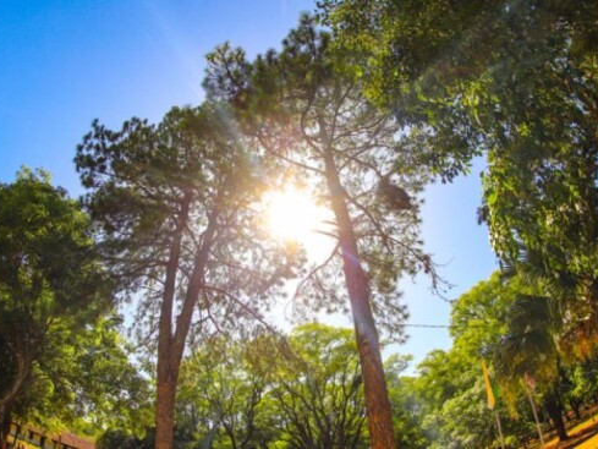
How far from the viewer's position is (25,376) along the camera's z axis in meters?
17.1

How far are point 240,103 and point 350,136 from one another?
3010 mm

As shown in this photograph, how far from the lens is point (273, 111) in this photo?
8.98 meters

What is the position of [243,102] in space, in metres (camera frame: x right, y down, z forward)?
(-1.19, -2.65, 9.22)

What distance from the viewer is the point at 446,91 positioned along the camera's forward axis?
5367 millimetres

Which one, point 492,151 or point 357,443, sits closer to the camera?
point 492,151

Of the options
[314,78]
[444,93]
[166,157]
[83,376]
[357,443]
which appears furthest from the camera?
[357,443]

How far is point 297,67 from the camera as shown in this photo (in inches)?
360

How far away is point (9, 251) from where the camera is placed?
1676cm

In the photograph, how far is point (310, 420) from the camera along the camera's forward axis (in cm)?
2471

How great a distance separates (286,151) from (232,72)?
2156mm

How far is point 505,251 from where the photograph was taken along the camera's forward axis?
4.98 metres

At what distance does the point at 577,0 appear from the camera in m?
5.19

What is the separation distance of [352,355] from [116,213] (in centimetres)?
1440

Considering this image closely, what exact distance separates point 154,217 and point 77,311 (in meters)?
3.38

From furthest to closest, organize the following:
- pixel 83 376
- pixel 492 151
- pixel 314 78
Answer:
pixel 83 376 → pixel 314 78 → pixel 492 151

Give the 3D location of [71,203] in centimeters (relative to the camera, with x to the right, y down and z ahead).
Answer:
(-958, -88, 1815)

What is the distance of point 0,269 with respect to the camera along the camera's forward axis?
1646 cm

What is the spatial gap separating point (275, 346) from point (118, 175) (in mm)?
6440

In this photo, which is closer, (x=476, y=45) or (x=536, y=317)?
(x=476, y=45)

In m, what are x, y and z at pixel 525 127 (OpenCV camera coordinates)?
(2.74, -1.17, 5.05)

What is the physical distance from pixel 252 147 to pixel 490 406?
12.6 meters

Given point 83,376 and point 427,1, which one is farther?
point 83,376
